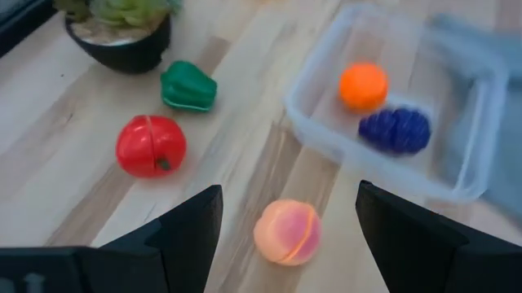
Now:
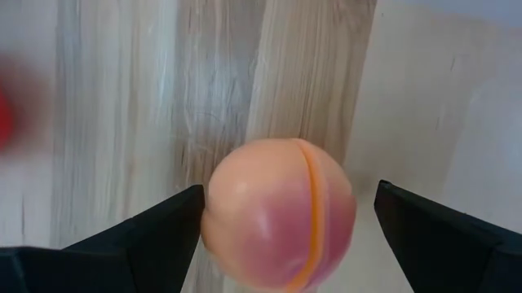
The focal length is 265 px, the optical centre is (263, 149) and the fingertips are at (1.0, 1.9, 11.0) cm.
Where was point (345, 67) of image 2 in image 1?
[324, 187]
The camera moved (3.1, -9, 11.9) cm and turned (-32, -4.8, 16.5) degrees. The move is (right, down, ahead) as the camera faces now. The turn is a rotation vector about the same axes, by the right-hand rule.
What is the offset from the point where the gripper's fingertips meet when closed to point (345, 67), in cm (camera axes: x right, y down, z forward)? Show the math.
Match in image 1: (324, 187)
Lens distortion: small
Without the rotation = (324, 187) rotated by (32, 4.8, -16.5) degrees = (342, 7)
Shift in y = 7 − 67 = -60 px
Pixels from centre = 7 − 149 = -142 px
Depth = (focal length × move down − pixels from centre × move ahead) / shift = (265 × (-9) − (-142) × 11.9) / (-60) = (-2385 − (-1689.8)) / (-60) = -695.2 / (-60) = 11.6 cm
Right of the camera = (x − centre x) × depth / focal length = (345 − 263) × 11.6 / 265 = 3.6 cm
Down from the camera = (y − centre y) × depth / focal length = (67 − 149) × 11.6 / 265 = -3.6 cm
From the fingertips = (right, down, depth) − fingertips = (3.6, -3.6, 11.6) − (1.0, 1.9, 11.0) = (2.6, -5.5, 0.6) cm
If I closed now, would that point be between the fingertips? no
